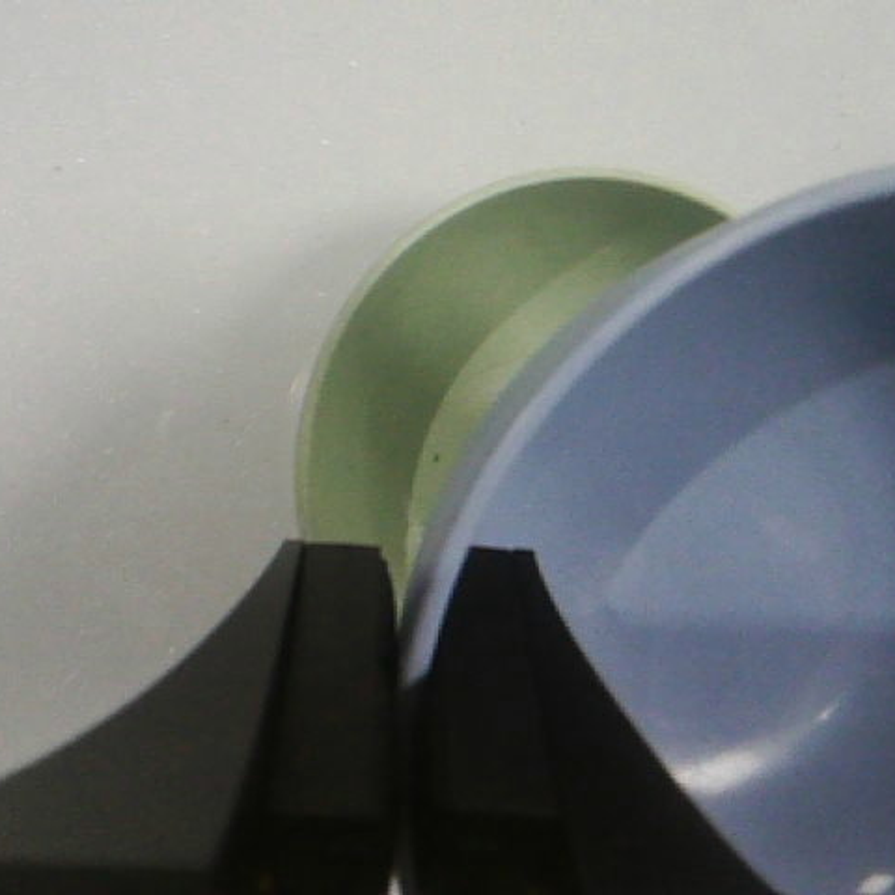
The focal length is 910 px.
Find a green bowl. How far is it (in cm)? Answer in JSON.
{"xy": [435, 334], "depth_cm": 23.3}
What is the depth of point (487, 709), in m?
0.084
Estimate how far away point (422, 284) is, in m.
0.213
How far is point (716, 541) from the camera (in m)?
0.150
